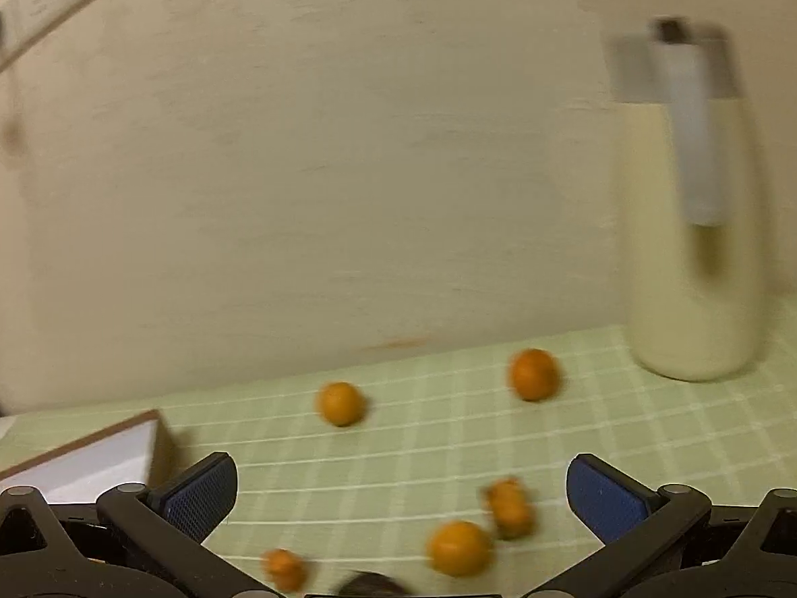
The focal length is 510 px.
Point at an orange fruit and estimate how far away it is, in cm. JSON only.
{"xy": [533, 374], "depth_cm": 38.7}
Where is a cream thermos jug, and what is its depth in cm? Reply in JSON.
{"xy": [694, 239], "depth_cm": 30.0}
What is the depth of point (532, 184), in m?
0.44
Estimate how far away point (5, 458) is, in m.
0.54
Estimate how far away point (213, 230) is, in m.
0.51
